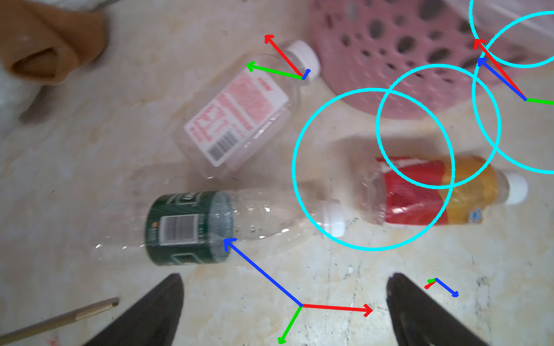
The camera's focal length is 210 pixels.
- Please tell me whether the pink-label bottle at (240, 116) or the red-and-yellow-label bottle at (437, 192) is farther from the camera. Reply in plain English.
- Between the pink-label bottle at (240, 116) and the red-and-yellow-label bottle at (437, 192), the more distant from the lens is the pink-label bottle.
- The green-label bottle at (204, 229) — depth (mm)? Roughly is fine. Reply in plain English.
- The z-distance from the camera to the green-label bottle at (204, 229) is 173 mm.
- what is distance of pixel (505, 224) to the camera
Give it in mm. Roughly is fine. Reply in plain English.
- Pixel (505, 224) lies at roughly 204 mm from the camera.
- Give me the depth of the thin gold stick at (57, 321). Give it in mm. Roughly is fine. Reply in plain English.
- The distance from the camera to the thin gold stick at (57, 321) is 242 mm.
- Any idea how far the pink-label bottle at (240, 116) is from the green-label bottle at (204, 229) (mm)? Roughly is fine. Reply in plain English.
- As the crow flies, the pink-label bottle at (240, 116) to the green-label bottle at (204, 229) is 97 mm.
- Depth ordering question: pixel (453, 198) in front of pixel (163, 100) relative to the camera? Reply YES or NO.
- YES.
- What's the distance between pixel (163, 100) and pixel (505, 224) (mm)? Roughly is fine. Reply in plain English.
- A string stretched from pixel (163, 100) to pixel (505, 224) would measure 391 mm.
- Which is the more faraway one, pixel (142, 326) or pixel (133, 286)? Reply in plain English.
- Ranking pixel (142, 326) and pixel (133, 286) by depth, the farther comes out as pixel (133, 286).
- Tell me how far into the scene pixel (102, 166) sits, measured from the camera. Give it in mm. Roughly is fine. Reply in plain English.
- From where the picture was taken, pixel (102, 166) is about 258 mm away.
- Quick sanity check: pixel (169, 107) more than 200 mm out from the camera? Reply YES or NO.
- YES.
